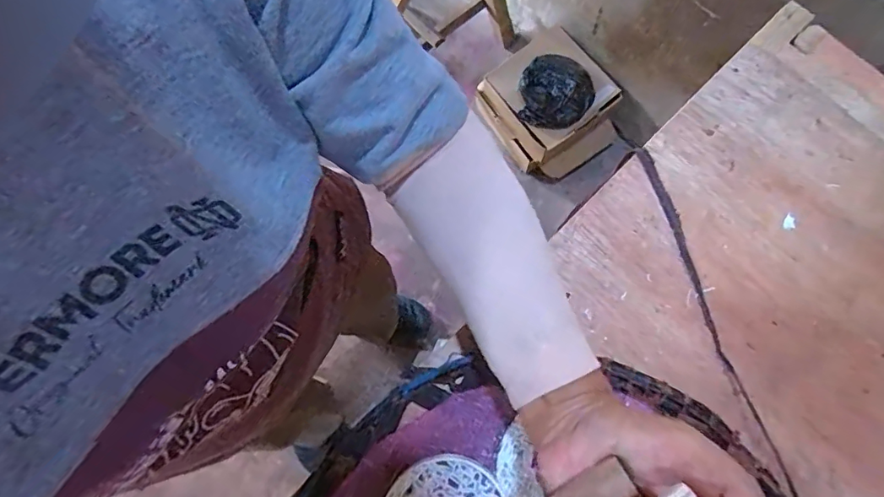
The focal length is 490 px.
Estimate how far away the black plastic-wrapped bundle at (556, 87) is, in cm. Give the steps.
Edge pixels: (518, 91), (595, 92)
True size ≈ 19.6 cm
Size in the image = √((595 − 518)² + (92 − 91)²) = 77 px
Distance from the camera = focal length × true size ÷ size in the image = 490 × 19.6 ÷ 77 = 124.7 cm
